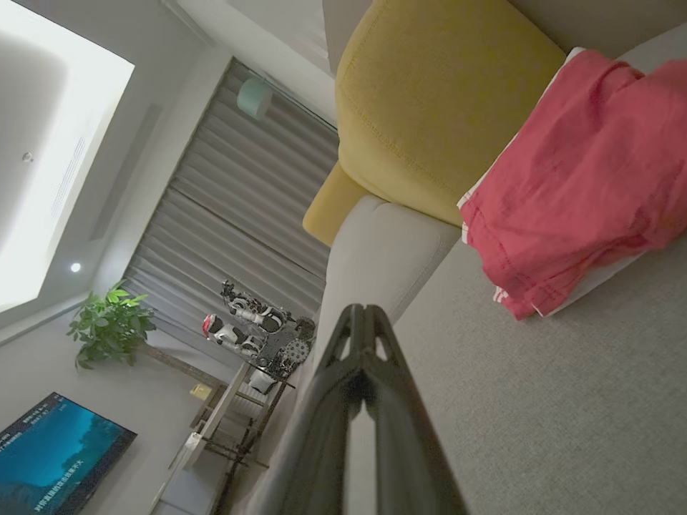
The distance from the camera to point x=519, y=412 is 0.22 metres.
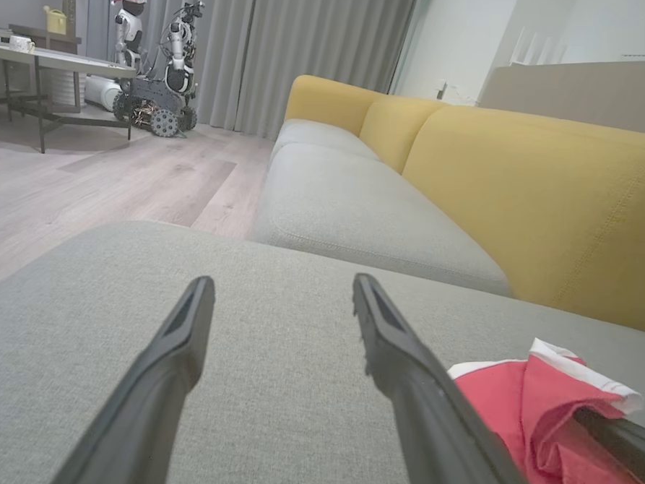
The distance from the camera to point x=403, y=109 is 1.95 metres.
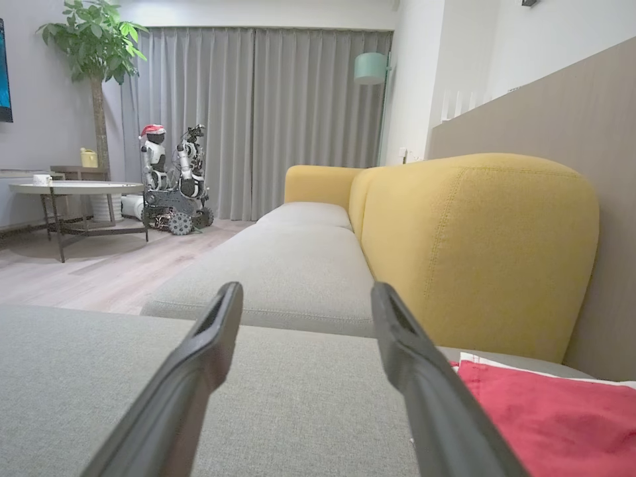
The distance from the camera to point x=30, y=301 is 1.34 metres.
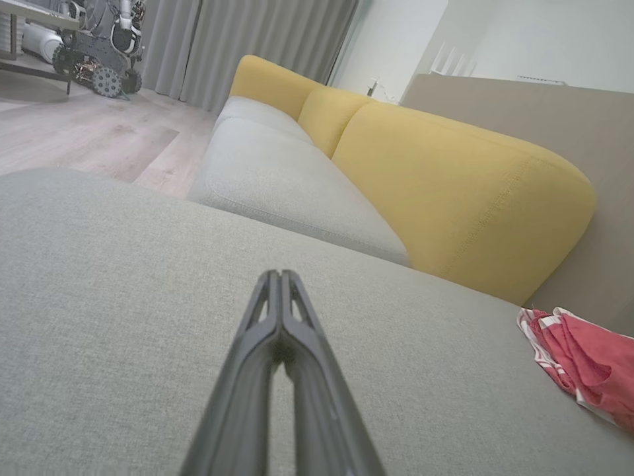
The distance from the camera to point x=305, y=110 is 2.61 metres.
